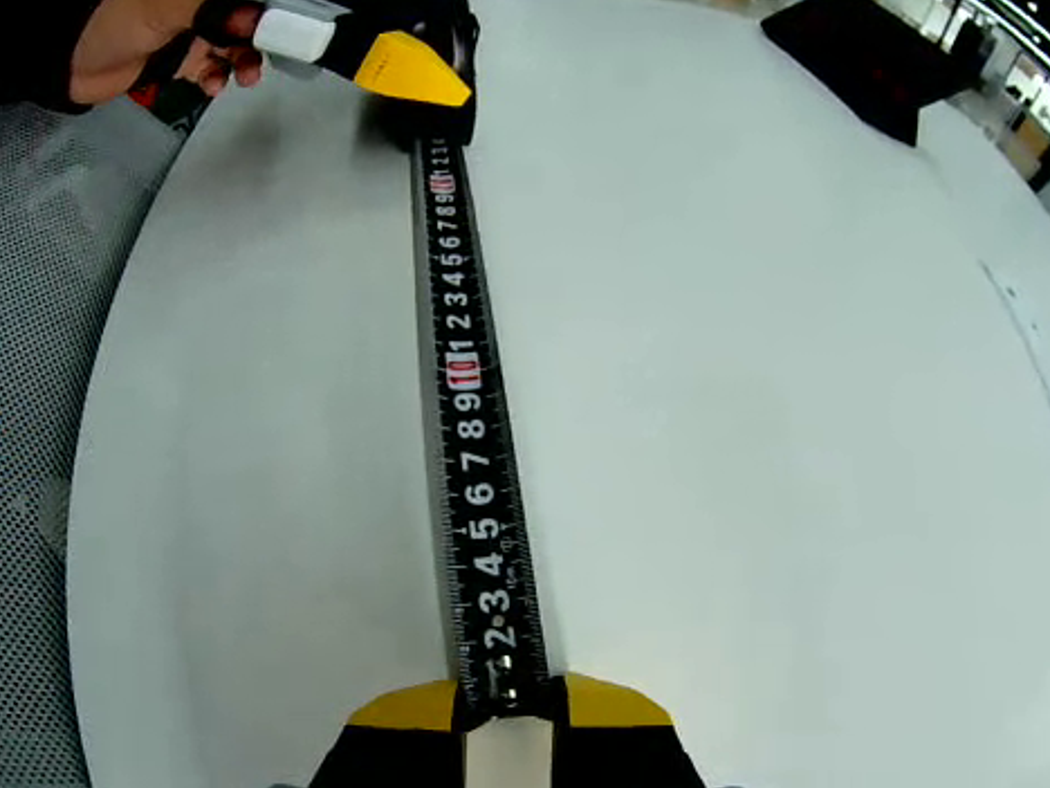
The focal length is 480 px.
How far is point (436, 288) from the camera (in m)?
0.150
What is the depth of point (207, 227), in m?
0.195
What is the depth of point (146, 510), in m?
0.141
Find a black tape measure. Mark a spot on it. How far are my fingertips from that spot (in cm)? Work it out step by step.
Where the fingertips would meet: pixel (523, 661), depth ~ 12.5 cm
Black tape measure: pixel (501, 670), depth ~ 10.6 cm
Ahead = object depth - fingertip depth = 10.6 - 12.5 = -1.9 cm
Right of the fingertips ~ -0.6 cm
Down from the fingertips ~ -0.7 cm
Straight-line distance = sqrt(ahead**2 + right**2 + down**2) = sqrt((-1.9)**2 + (-0.6)**2 + (-0.7)**2) = 2.1 cm
